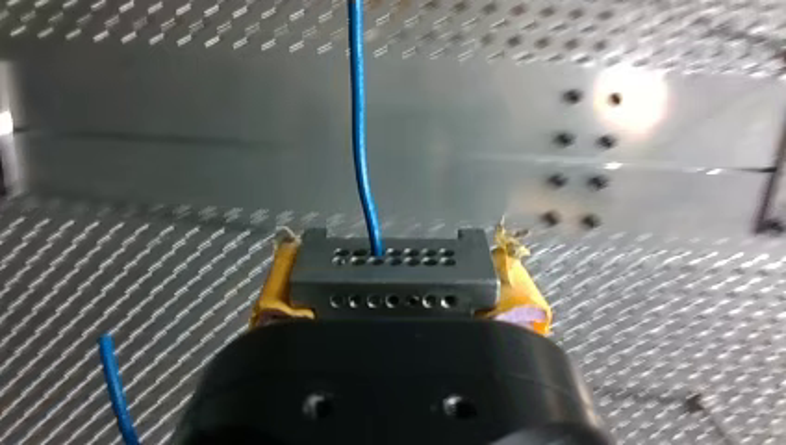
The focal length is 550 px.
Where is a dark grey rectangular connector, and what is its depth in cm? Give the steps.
Location: (432, 277)
Edges: (293, 273), (494, 273)
Apparent size = 494 − 293 = 201 px
Physical size ≈ 4.3 cm
Depth = focal length × physical size ÷ apparent size = 550 × 4.3 ÷ 201 = 11.8 cm
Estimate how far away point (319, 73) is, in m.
0.40
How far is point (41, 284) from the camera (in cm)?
45.7
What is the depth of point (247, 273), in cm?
44.9
